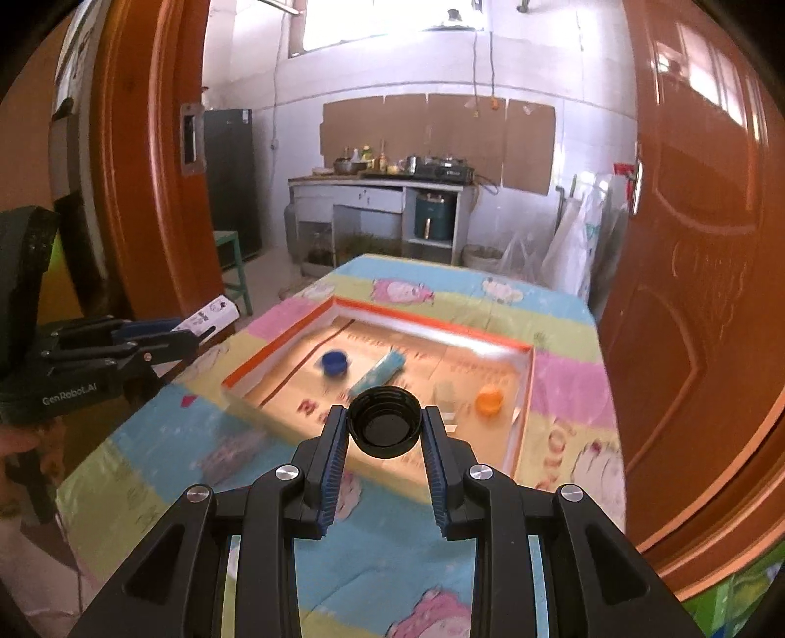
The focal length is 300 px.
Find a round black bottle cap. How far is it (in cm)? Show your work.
Pixel: (385, 428)
Edges: (385, 385), (385, 459)
Span in the image = 459 - 385 = 74 px
True span ≈ 3.2 cm
Depth = focal length × true span / span in the image = 300 × 3.2 / 74 = 13.0 cm
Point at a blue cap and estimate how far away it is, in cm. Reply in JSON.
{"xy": [335, 362], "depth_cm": 34.8}
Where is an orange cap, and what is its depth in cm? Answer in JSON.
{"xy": [489, 400], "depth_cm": 29.9}
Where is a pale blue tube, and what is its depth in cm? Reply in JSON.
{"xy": [380, 374], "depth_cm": 33.2}
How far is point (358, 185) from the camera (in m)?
1.699
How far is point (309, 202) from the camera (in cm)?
191.5
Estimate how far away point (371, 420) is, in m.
0.129
